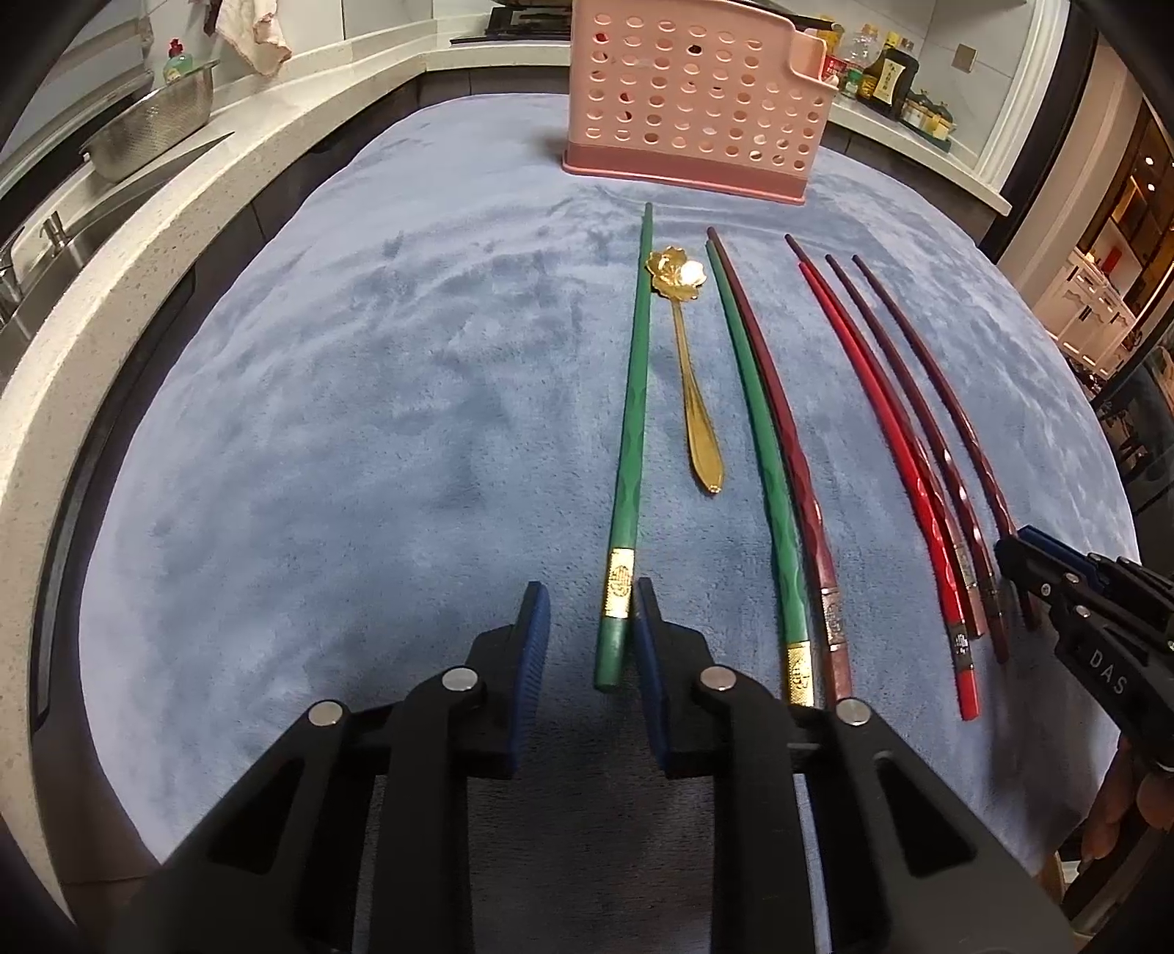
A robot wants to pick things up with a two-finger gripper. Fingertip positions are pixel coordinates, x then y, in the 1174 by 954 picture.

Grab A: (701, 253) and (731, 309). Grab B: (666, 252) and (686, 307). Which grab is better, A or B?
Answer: B

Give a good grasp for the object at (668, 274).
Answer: [[659, 240], [688, 326]]

